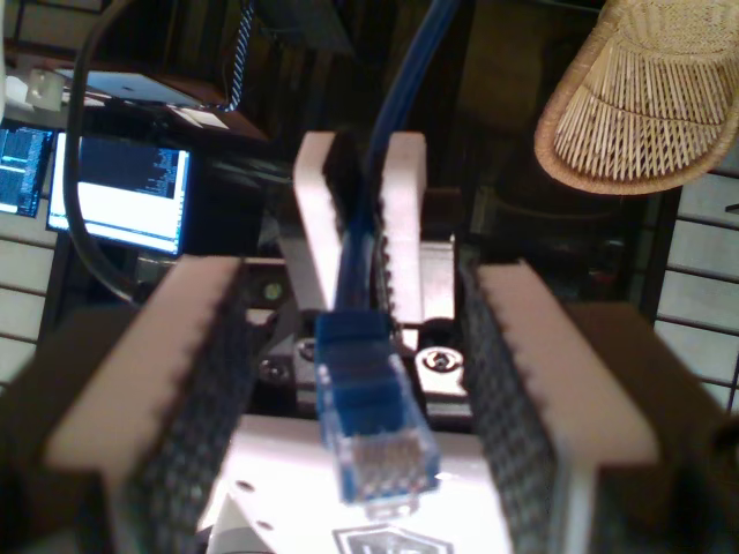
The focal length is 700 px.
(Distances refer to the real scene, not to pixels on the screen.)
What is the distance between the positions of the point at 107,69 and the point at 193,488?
189.4cm

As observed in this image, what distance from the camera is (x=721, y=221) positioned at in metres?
2.113

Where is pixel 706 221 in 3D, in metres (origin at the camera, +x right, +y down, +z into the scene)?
(1.017, -0.182, 2.126)

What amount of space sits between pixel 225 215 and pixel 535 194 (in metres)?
1.059

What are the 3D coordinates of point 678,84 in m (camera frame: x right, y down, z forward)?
(0.830, -0.525, 1.890)

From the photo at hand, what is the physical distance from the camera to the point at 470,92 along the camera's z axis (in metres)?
2.391

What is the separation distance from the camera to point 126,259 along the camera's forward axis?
2284 millimetres

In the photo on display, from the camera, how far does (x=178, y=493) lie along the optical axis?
0.253 ft

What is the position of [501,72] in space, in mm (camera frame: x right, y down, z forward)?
(455, -708, 2387)

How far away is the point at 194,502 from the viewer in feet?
0.272

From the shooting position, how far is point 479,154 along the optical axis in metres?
2.411

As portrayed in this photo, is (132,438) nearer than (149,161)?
Yes

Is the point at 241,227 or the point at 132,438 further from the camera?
the point at 241,227

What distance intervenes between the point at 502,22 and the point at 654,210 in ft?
2.627

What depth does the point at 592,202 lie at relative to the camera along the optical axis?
239.9 centimetres

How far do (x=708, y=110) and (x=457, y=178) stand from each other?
801mm

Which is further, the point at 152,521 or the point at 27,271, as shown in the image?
the point at 27,271

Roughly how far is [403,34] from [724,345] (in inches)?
56.22

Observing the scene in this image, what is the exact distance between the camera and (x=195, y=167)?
218.7 cm

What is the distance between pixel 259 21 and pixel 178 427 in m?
2.089

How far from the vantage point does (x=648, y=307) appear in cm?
219.4
